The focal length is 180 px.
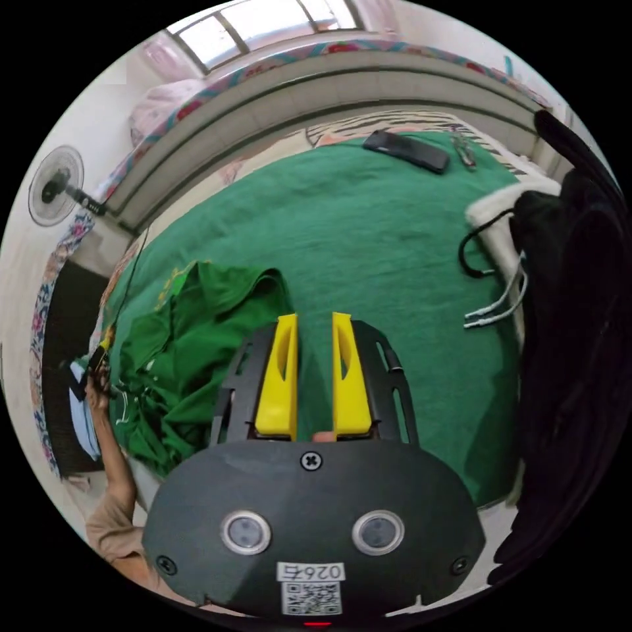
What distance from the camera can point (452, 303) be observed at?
0.215 m

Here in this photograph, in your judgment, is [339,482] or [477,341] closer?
[339,482]

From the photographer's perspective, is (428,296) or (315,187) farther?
(315,187)

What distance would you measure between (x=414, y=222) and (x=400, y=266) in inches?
3.46

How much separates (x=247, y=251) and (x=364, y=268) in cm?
22.4

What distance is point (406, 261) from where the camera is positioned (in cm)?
24.5

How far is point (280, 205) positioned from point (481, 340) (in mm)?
426

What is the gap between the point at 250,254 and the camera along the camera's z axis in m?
0.327

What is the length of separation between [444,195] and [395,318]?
259 millimetres

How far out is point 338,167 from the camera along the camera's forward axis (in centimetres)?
32.0

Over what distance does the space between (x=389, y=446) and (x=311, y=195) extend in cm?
39.7

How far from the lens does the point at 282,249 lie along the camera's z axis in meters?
0.308

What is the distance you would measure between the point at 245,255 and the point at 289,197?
0.500 feet

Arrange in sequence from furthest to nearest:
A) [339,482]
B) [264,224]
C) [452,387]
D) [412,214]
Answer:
[264,224]
[412,214]
[452,387]
[339,482]

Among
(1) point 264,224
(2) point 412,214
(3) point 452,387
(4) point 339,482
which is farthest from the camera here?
(1) point 264,224

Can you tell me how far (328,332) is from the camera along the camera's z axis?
252 mm

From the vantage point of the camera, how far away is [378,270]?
25.4 cm

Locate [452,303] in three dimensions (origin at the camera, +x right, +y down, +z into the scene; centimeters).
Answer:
(18.5, -2.1, 21.5)

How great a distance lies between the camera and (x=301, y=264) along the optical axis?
11.39 inches

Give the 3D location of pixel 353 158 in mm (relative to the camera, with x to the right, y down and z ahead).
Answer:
(79, -352, 315)

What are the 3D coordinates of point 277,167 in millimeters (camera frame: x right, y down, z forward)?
(-104, -386, 375)

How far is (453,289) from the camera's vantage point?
217 mm

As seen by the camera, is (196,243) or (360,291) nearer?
(360,291)
